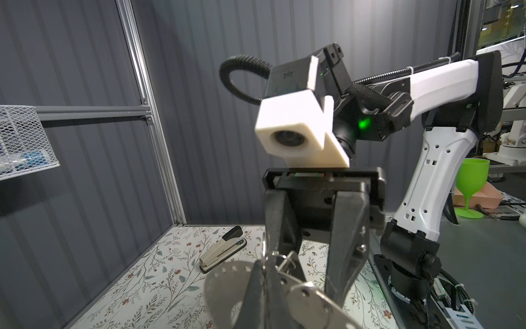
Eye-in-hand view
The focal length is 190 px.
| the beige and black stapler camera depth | 0.58 meters. |
